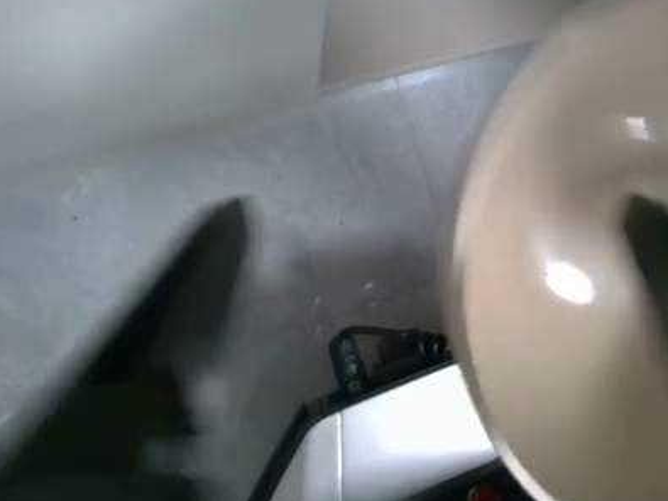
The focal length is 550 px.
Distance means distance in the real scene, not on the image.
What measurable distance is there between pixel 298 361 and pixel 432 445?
26.8 centimetres

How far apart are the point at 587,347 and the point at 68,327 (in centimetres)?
62.7

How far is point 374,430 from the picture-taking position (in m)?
0.442

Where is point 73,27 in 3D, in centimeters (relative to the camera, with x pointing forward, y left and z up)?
(28.3, 12.7, 11.0)

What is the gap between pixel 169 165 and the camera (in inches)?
26.64

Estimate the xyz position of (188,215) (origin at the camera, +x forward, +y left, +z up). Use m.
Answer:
(0.676, 0.170, 0.042)

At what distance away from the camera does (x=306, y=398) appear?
68.5 cm

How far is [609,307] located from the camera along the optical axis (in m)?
0.184

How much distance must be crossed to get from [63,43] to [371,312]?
0.473m

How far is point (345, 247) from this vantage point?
68.7cm

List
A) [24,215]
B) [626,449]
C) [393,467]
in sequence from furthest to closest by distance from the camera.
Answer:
[24,215], [393,467], [626,449]

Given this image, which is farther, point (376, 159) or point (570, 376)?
point (376, 159)

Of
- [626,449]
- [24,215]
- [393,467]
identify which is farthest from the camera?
[24,215]

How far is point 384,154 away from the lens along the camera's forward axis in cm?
68.9

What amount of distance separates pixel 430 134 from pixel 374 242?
6.16 inches

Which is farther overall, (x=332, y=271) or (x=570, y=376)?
(x=332, y=271)

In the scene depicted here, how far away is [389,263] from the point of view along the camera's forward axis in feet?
2.262

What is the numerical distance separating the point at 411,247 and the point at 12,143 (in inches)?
17.14

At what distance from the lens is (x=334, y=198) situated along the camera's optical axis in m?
0.686

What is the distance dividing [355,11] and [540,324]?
0.465 m

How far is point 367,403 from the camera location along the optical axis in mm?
439

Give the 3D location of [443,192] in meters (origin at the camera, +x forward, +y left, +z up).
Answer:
(0.694, -0.143, 0.075)

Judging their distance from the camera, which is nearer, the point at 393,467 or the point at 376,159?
the point at 393,467
